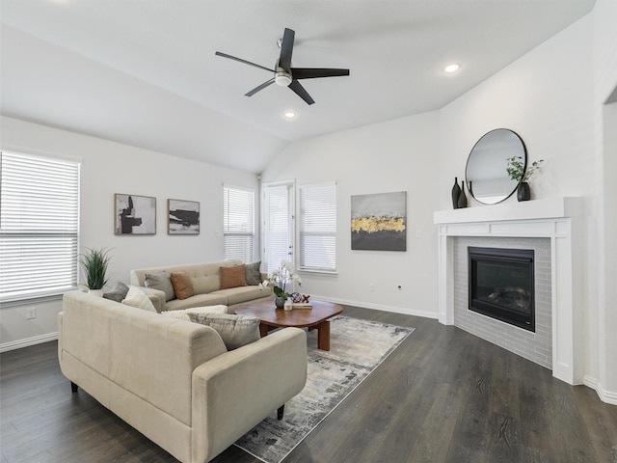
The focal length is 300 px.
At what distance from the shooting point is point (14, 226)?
355 centimetres

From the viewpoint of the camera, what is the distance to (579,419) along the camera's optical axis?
7.13 ft

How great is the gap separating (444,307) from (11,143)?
5921 mm

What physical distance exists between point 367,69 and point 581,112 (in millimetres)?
2136

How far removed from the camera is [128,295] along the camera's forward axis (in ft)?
7.86

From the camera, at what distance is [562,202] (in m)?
2.69

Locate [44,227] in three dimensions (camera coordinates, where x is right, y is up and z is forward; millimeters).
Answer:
(-3332, 55, 3787)

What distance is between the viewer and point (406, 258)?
4969 mm

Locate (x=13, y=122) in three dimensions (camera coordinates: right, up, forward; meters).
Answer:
(-3.47, 1.28, 3.52)

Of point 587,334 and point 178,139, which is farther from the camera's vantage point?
point 178,139

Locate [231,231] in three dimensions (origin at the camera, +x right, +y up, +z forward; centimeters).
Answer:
(-161, -1, 630)

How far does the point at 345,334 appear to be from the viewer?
156 inches

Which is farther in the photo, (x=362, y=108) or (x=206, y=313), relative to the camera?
(x=362, y=108)

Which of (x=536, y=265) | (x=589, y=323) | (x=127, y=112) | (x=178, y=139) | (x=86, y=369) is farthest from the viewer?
(x=178, y=139)

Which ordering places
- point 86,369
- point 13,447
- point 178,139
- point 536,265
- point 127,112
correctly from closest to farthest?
point 13,447 < point 86,369 < point 536,265 < point 127,112 < point 178,139

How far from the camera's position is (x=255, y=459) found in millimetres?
1771

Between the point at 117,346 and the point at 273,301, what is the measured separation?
2339 mm

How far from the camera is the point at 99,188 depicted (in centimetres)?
428

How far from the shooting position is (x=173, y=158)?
5.25m

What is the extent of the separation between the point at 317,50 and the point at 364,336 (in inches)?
134

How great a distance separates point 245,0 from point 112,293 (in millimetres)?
2648

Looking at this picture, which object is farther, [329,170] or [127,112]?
[329,170]

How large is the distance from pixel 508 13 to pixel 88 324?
429 centimetres
